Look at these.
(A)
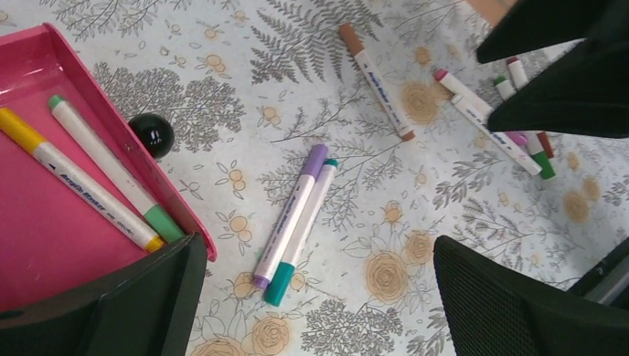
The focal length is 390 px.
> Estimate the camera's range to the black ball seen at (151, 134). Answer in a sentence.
The black ball seen at (151, 134) lies at roughly 25.0 cm from the camera.
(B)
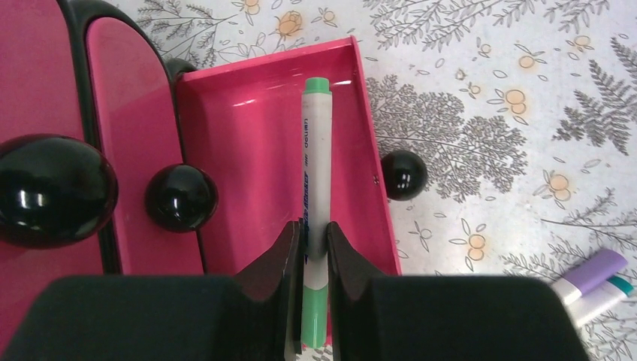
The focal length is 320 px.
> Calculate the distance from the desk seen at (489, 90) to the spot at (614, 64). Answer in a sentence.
The direct distance between the desk seen at (489, 90) and the spot at (614, 64) works out to 7.3 cm.
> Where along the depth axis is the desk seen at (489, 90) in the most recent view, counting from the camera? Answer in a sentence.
The estimated depth of the desk seen at (489, 90) in the most recent view from the camera is 21.0 cm.
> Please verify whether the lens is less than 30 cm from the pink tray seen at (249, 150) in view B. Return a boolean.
True
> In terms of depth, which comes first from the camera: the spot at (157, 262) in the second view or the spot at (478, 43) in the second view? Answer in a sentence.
Measured from the camera, the closer of the spot at (157, 262) in the second view and the spot at (478, 43) in the second view is the spot at (157, 262) in the second view.
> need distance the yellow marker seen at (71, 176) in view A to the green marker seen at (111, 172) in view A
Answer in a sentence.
A string stretched from the yellow marker seen at (71, 176) in view A to the green marker seen at (111, 172) in view A would measure 2.2 cm.
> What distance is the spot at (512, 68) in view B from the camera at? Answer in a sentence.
Measured from the camera, the spot at (512, 68) in view B is 20.8 cm away.
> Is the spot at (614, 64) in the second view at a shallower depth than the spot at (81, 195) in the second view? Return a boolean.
False
